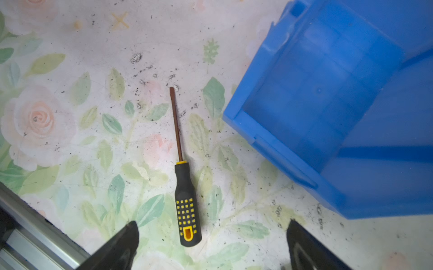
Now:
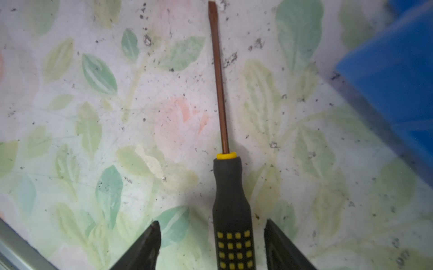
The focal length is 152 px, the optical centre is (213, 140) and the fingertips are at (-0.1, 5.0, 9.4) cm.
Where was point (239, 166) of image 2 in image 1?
[188, 168]
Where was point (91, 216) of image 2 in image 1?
[104, 207]
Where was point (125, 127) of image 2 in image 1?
[126, 151]
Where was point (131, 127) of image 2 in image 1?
[129, 151]
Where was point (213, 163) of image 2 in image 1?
[174, 167]
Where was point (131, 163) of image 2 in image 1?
[129, 172]
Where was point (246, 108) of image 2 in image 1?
[191, 137]
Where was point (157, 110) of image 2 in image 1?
[145, 141]
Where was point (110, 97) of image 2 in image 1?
[118, 136]
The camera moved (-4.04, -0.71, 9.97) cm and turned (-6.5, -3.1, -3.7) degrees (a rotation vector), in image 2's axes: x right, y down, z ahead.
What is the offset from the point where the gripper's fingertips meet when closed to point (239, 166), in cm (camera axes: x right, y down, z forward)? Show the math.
Match in image 1: (188, 168)
Lens distortion: small
Corrected for the turn = (188, 168) rotated by (6.5, 3.1, 3.7) degrees = (196, 149)
Shift in x = 196 − 239 = -43 px
Pixels from centre = 196 − 213 = -17 px
Depth = (focal length × move right − pixels from centre × move ahead) / shift = (152 × (-4.04) − (-17) × 9.97) / (-43) = (-614.08 − (-169.49)) / (-43) = -444.59 / (-43) = 10.3 cm
Right of the camera = (x − centre x) × depth / focal length = (239 − 213) × 10.3 / 152 = 1.8 cm
Down from the camera = (y − centre y) × depth / focal length = (166 − 140) × 10.3 / 152 = 1.8 cm
Offset = (right, down, depth) − fingertips = (1.8, 1.8, 10.3) − (-0.1, 5.0, 9.4) = (1.9, -3.2, 0.9) cm
Would the fingertips close on that exact spot? no
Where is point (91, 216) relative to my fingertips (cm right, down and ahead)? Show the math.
Match in image 1: (104, 207)
Lens distortion: small
Corrected for the turn = (104, 207) rotated by (6.5, 3.1, 3.7) degrees = (117, 179)
Shift in y = 179 − 216 = -37 px
Pixels from centre = 179 − 140 = 39 px
Depth = (focal length × move down − pixels from centre × move ahead) / shift = (152 × (-0.71) − 39 × 9.97) / (-37) = (-107.92 − 388.83) / (-37) = -496.75 / (-37) = 13.4 cm
Right of the camera ≈ -10.7 cm
Down from the camera ≈ 6.3 cm
Offset = (right, down, depth) − fingertips = (-10.7, 6.3, 13.4) − (-0.1, 5.0, 9.4) = (-10.6, 1.3, 4.0) cm
Would the fingertips close on that exact spot? no
